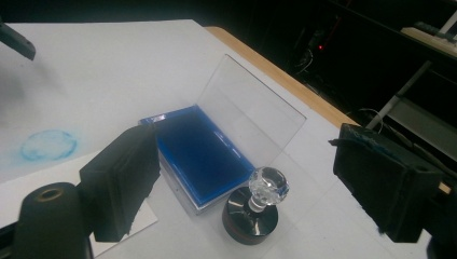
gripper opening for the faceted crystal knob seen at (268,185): 3.1 cm
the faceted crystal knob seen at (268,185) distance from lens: 19.2 cm
